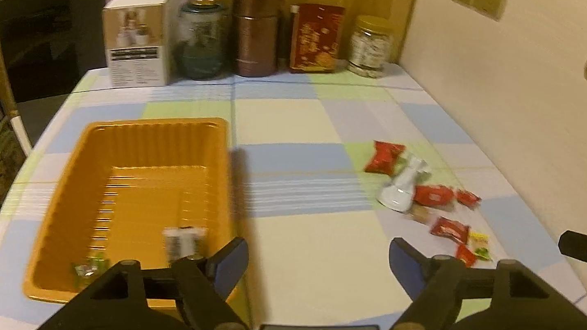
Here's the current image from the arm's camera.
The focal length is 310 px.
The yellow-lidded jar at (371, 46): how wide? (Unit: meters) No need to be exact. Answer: About 0.10 meters across.
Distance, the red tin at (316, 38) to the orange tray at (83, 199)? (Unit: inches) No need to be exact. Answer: The distance is about 22 inches.
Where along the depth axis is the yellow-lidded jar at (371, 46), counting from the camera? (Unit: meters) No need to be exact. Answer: The depth is 0.69 meters.
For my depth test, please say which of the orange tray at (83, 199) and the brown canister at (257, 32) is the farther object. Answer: The brown canister is further away.
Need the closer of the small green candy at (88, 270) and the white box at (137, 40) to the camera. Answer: That's the small green candy.
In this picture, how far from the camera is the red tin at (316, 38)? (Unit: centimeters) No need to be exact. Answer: 65 centimeters, roughly.
